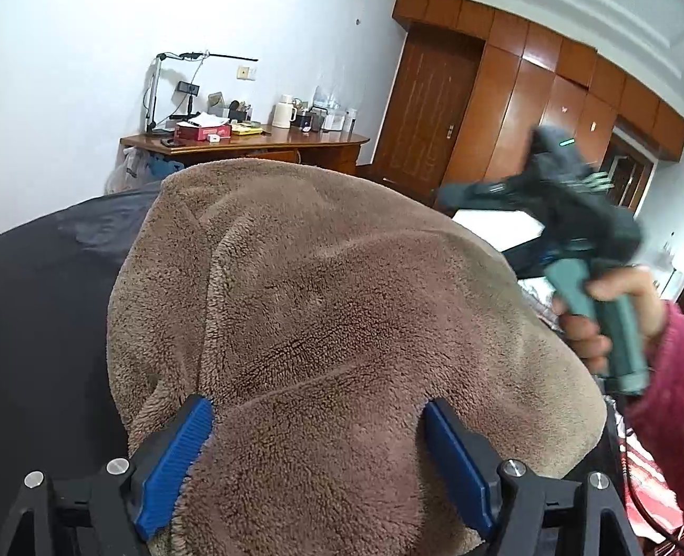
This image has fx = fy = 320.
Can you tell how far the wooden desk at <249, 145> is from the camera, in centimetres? 143.8
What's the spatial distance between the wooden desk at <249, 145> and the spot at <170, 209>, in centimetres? 148.2
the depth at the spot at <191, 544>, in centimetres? 5.7
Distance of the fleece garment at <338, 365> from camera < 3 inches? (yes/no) No
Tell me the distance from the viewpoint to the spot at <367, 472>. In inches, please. 3.2
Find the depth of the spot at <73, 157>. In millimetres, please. 1028
